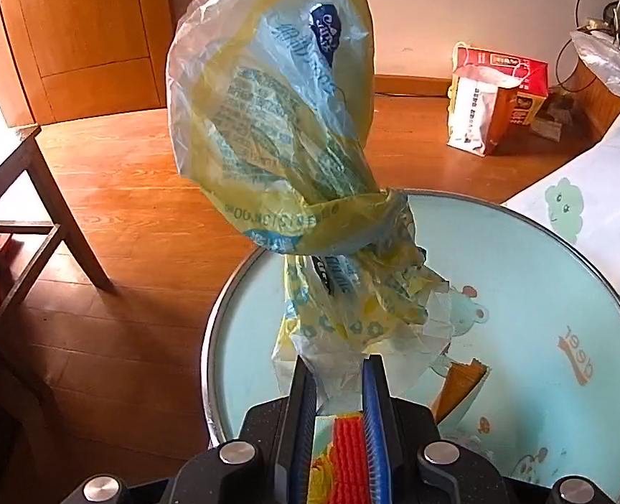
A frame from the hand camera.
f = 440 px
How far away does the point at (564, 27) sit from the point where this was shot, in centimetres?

136 centimetres

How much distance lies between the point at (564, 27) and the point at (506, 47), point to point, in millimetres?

265 millimetres

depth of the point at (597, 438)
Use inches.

7 inches

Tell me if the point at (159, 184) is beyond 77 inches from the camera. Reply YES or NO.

NO

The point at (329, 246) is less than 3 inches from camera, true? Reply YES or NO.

NO

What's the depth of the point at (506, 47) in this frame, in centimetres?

148 centimetres

